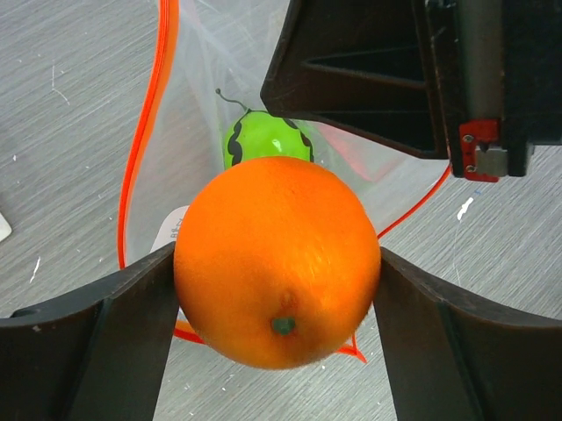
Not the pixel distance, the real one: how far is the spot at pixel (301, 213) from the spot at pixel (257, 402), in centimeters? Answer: 27.0 centimeters
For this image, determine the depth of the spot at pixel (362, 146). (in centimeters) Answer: 39.0 centimeters
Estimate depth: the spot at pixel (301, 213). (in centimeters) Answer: 11.1 centimeters
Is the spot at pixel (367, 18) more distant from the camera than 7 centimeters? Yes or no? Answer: yes
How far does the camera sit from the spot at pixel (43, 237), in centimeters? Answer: 33.9 centimeters
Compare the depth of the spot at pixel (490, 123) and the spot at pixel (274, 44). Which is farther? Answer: the spot at pixel (274, 44)
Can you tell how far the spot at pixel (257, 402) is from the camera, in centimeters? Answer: 31.5 centimeters
